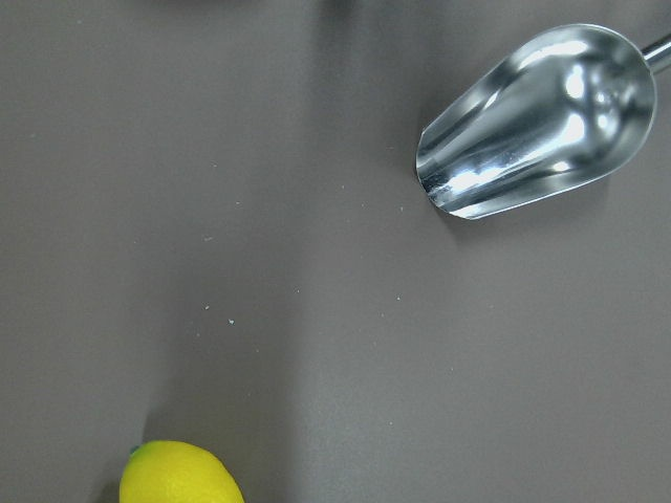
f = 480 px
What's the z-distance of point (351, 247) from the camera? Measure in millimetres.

Estimated at 340 mm.

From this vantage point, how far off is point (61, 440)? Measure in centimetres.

Approximately 34.1 cm.

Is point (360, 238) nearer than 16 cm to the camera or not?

no

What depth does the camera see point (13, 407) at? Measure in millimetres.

It's 342 mm away.

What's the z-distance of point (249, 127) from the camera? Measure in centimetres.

About 34.1 cm.

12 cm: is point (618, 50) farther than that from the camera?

yes

